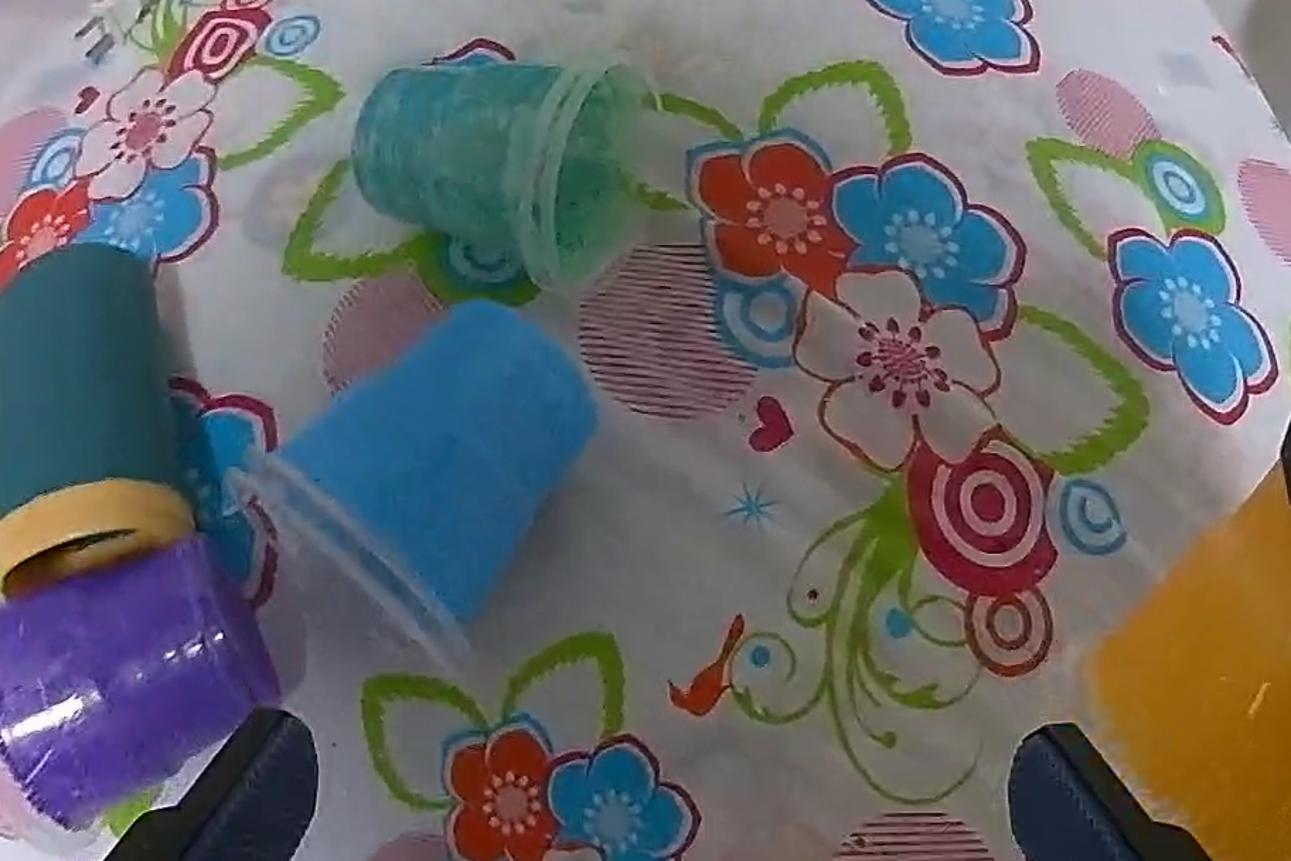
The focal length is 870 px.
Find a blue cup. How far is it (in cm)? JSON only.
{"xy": [432, 465], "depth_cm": 19.7}
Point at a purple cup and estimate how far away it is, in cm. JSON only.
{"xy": [85, 688], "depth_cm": 17.4}
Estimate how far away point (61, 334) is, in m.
0.216
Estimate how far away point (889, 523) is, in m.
0.257
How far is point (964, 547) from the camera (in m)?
0.255
